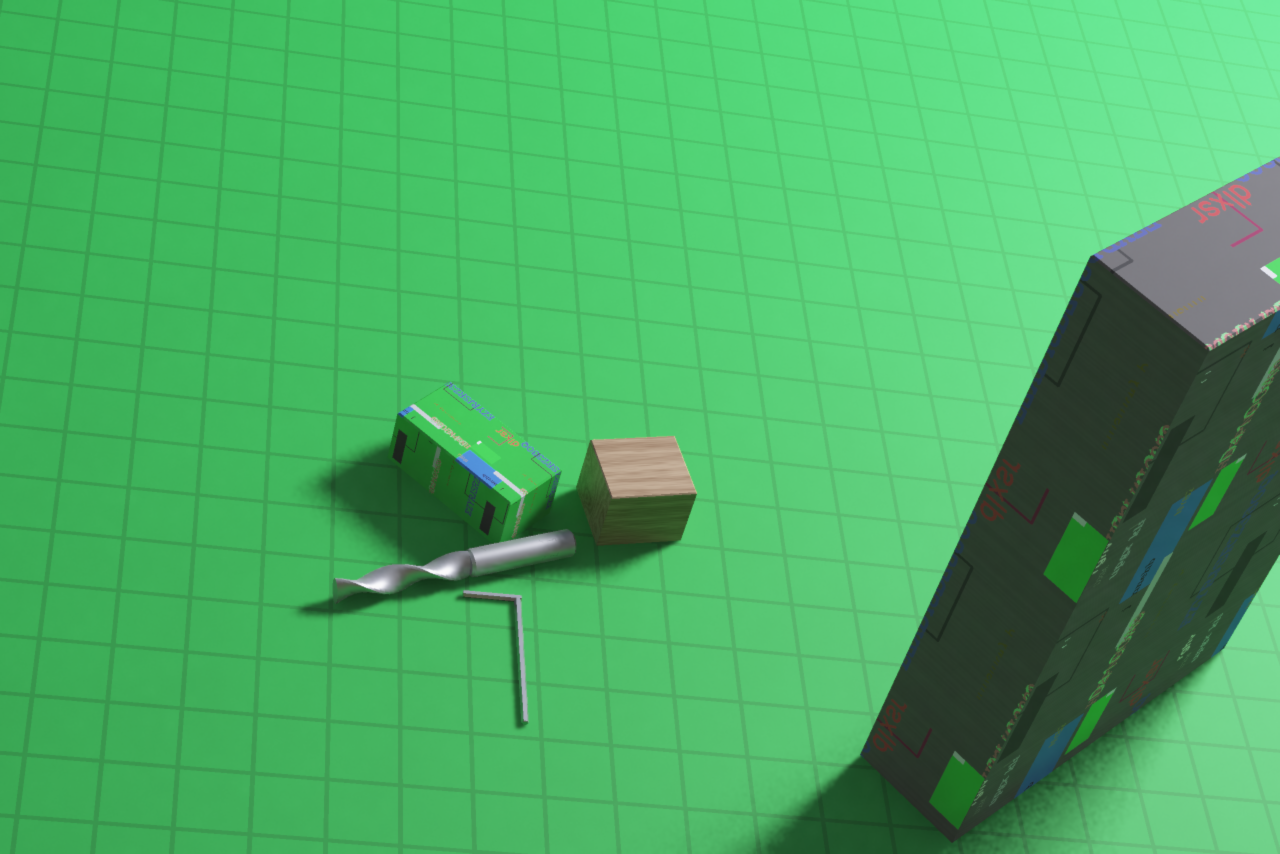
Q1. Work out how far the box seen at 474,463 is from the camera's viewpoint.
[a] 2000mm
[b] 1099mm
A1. b

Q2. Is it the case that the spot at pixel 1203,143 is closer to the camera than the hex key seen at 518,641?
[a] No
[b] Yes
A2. a

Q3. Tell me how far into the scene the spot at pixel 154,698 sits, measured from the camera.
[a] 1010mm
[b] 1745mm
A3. a

